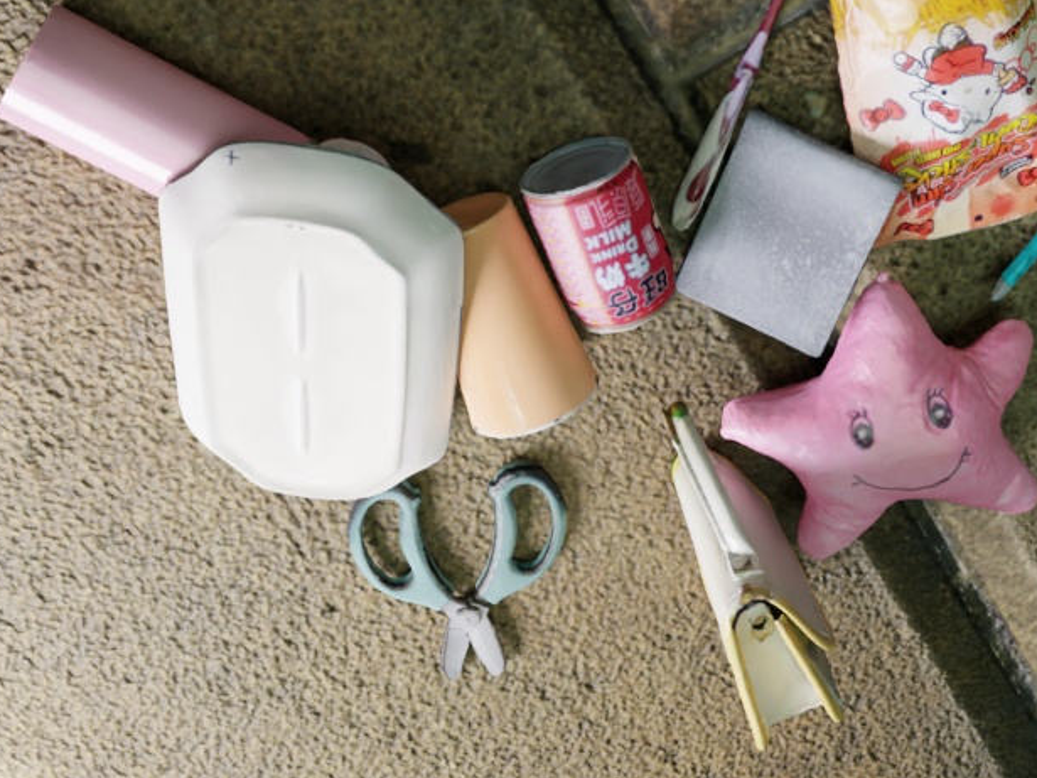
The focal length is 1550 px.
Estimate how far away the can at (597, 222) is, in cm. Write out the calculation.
Edge pixels: (567, 144), (635, 328)
Actual size: about 11.0 cm
Apparent size = sqrt((635 - 567)^2 + (328 - 144)^2) = 196 px
Distance from the camera = focal length * actual size / apparent size = 1550 * 11.0 / 196 = 87.0 cm
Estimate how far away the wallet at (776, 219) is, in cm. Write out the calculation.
Edge pixels: (826, 143), (740, 322)
Actual size: about 11.4 cm
Apparent size = sqrt((826 - 740)^2 + (322 - 143)^2) = 199 px
Distance from the camera = focal length * actual size / apparent size = 1550 * 11.4 / 199 = 88.8 cm
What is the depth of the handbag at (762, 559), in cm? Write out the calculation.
Edge pixels: (681, 404), (782, 722)
Actual size: about 19.6 cm
Apparent size = sqrt((782 - 681)^2 + (722 - 404)^2) = 334 px
Distance from the camera = focal length * actual size / apparent size = 1550 * 19.6 / 334 = 91.0 cm
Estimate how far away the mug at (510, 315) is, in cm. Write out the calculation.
Edge pixels: (452, 202), (549, 429)
Actual size: about 13.9 cm
Apparent size = sqrt((549 - 452)^2 + (429 - 202)^2) = 247 px
Distance from the camera = focal length * actual size / apparent size = 1550 * 13.9 / 247 = 87.2 cm
